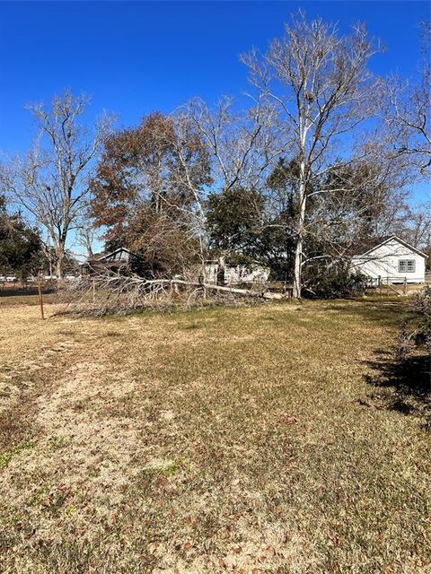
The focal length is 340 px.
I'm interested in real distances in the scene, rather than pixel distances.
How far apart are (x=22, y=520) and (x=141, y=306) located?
10.7 m

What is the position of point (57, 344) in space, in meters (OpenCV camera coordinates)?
(-3.44, 1.27, 7.43)

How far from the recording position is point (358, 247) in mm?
17016

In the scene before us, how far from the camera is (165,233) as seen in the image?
15.6 m

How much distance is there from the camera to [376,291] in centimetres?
1883

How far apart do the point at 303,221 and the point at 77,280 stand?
1000cm

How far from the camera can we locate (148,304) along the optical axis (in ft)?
42.6

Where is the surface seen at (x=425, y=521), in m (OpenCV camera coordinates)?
(1.36, 1.52, 2.20)

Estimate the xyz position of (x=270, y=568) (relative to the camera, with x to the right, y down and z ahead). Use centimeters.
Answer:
(31, 159, 192)

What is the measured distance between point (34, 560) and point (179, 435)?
1.59 metres

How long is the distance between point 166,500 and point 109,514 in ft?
1.30

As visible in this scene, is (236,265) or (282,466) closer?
(282,466)

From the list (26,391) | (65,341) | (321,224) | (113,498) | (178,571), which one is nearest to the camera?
(178,571)

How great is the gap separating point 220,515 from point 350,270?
15.8m

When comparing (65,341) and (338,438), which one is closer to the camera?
(338,438)

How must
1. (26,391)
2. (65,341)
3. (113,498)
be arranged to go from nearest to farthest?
1. (113,498)
2. (26,391)
3. (65,341)

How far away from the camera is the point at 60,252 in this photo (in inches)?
948

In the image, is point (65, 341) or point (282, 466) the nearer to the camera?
point (282, 466)

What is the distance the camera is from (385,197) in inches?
620

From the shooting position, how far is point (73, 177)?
81.6 feet

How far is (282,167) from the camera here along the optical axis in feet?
56.7

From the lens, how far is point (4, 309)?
46.1 feet

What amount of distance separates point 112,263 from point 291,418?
11.6 metres
